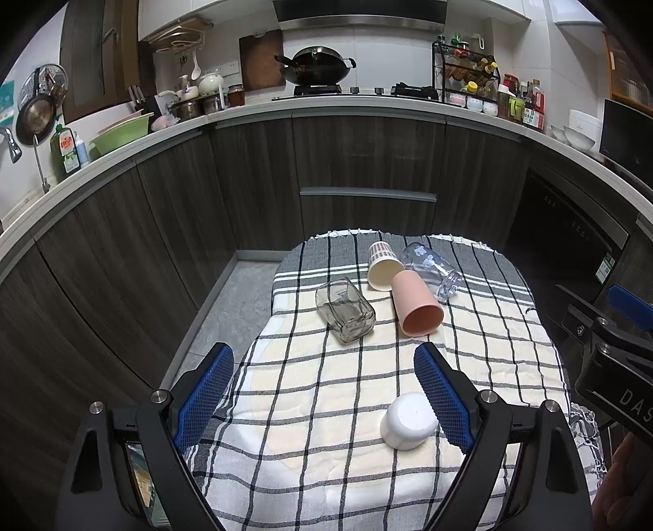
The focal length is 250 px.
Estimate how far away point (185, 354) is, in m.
0.894
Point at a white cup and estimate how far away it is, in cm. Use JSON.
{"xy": [408, 420], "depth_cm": 23.3}
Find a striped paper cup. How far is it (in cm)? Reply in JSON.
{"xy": [383, 266], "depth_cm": 45.1}
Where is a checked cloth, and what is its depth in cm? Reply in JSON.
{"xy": [326, 408], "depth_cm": 31.2}
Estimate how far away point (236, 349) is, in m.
0.948
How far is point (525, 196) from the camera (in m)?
0.773
